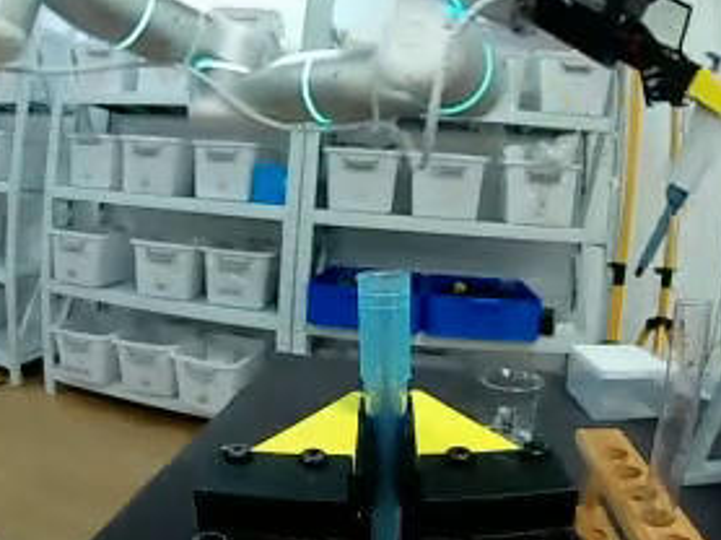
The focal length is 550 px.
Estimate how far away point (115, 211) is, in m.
2.60
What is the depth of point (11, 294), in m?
2.11
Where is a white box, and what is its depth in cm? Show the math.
Position in the image: (359, 170)
Edge pixels: (328, 180), (395, 180)
Apparent size = 395 − 328 = 67 px
Actual size ≈ 25.1 cm
Distance from the camera = focal length × actual size / apparent size = 550 × 25.1 / 67 = 206.0 cm
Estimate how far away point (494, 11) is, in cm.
47.5
